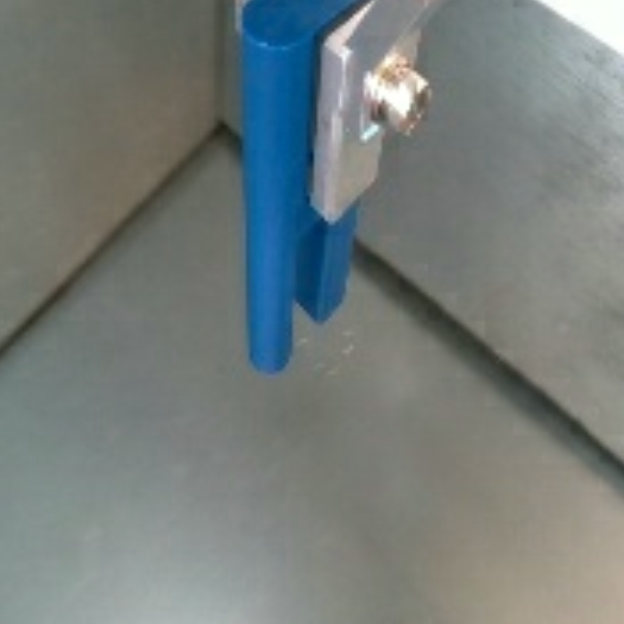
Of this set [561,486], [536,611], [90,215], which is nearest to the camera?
[536,611]

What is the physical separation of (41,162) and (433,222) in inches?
8.04

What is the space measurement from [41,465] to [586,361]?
0.843 feet

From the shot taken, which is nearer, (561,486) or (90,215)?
(561,486)

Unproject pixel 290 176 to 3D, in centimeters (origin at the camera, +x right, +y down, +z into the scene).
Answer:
(-0.5, -2.5, 13.5)

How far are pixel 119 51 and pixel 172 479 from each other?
0.578ft

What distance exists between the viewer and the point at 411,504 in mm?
262

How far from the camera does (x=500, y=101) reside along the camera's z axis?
0.275 metres

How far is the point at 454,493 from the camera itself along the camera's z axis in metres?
0.265

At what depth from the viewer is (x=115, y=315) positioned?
292mm

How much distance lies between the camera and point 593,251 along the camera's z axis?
26.3 centimetres

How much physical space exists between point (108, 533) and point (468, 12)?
25.4cm

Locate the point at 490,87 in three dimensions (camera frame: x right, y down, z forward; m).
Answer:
(0.088, -0.083, 0.276)

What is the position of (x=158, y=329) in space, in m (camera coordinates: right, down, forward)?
(-0.081, 0.007, 0.290)

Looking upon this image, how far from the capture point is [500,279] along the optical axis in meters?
0.280

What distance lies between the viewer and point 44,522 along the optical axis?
0.811 ft

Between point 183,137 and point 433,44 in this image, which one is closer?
point 433,44

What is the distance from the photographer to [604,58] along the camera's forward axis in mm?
256

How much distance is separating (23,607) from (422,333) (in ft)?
0.689

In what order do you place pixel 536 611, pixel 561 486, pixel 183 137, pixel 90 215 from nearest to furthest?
pixel 536 611 < pixel 561 486 < pixel 90 215 < pixel 183 137

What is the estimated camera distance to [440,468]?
10.61 inches

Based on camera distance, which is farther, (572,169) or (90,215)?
(90,215)

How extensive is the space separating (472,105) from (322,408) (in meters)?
0.135
